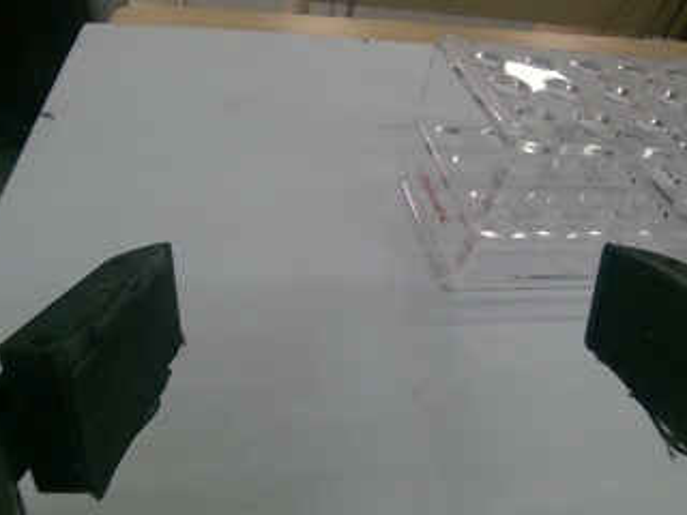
> How far is the surface at 569,265 from where the picture was taken? Round it.
From the lens, the surface at 569,265 is about 21 centimeters away.
> How far is the surface at 106,91 from where the picture was taken? Round it.
From the lens, the surface at 106,91 is about 26 centimeters away.
> How far is the surface at 604,48 from where the picture was taken? Round it.
From the lens, the surface at 604,48 is about 50 centimeters away.
> How far is the surface at 159,303 from where the picture was taken? Round it.
From the lens, the surface at 159,303 is about 8 centimeters away.
